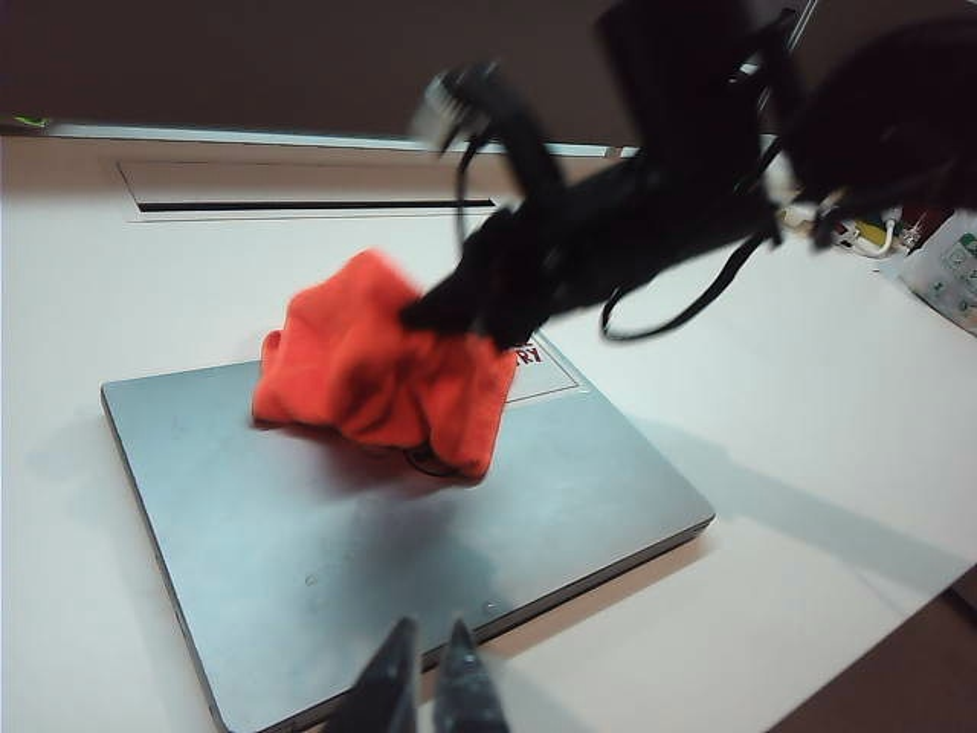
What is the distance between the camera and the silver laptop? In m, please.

0.354m.

